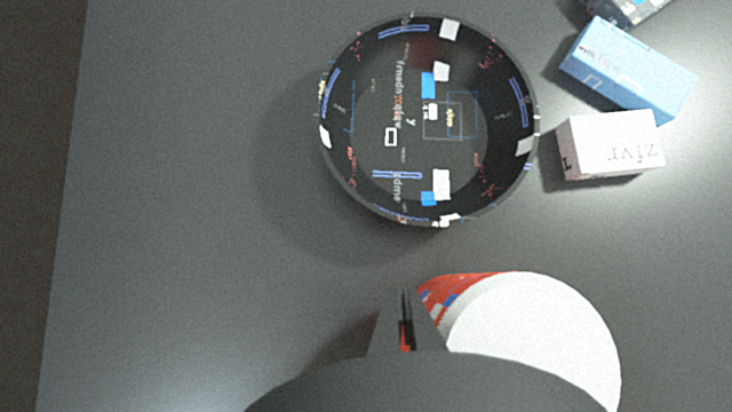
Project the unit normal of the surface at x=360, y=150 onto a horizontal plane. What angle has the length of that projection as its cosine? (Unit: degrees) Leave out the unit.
90
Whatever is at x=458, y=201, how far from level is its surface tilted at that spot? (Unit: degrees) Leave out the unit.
50
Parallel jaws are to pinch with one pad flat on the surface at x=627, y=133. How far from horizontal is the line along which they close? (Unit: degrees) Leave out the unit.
90
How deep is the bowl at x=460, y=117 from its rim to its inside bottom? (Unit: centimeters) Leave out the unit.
3
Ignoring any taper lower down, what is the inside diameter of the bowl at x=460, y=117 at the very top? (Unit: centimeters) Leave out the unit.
13
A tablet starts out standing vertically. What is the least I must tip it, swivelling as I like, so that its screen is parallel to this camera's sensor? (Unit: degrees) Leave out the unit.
79
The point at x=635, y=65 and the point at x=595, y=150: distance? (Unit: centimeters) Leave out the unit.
7
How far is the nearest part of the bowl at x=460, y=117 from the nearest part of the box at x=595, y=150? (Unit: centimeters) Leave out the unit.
4
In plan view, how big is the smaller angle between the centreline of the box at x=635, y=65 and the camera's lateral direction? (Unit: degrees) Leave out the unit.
34
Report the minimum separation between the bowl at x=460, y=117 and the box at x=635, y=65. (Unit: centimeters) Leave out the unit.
5
